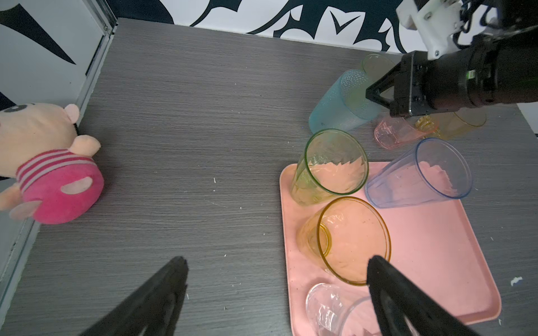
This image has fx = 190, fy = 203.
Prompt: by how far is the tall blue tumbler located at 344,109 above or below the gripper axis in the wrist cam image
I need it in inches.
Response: 0.8 up

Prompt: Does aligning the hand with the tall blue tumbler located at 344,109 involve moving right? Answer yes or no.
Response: Yes

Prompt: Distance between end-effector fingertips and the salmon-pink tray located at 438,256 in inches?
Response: 16.4

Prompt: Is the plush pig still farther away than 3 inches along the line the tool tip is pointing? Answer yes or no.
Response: Yes

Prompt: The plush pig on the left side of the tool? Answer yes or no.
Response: Yes

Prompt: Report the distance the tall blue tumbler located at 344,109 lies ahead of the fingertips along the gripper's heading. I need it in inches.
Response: 9.9

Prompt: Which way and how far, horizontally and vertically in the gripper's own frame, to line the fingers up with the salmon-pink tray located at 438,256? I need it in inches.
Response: 12.1 right / 8.6 down

